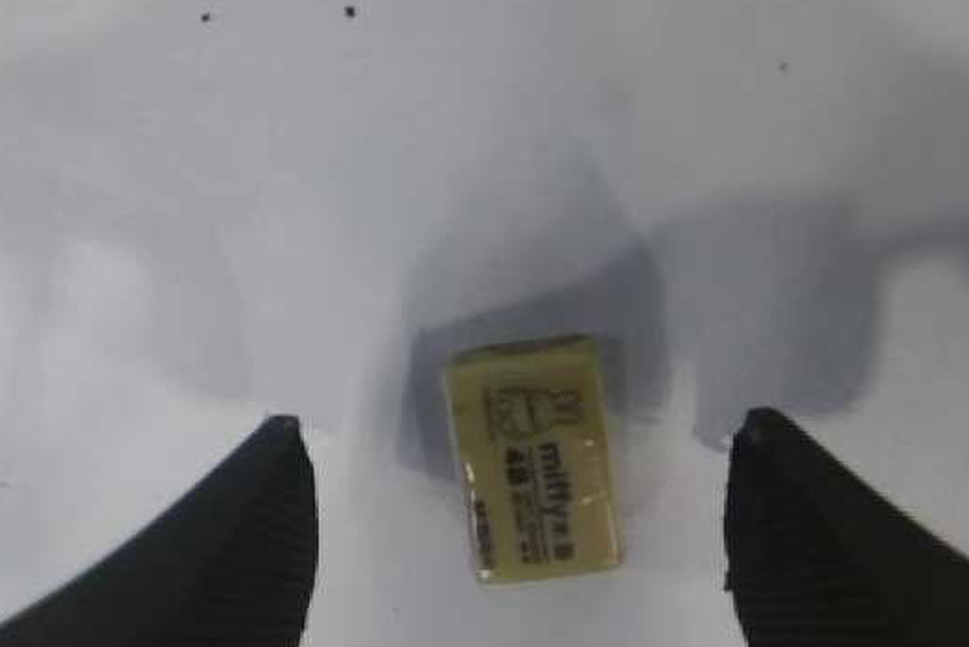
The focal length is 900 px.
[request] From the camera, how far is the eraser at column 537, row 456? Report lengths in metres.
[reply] Close to 0.124 metres.
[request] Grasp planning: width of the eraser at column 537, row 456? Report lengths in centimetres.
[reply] Roughly 2.1 centimetres.
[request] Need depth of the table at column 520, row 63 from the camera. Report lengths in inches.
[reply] It's roughly 5.0 inches from the lens.
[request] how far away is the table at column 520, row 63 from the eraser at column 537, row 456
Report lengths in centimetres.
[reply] Somewhere around 5.4 centimetres.
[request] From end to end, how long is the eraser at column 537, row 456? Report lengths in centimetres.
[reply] close to 3.3 centimetres
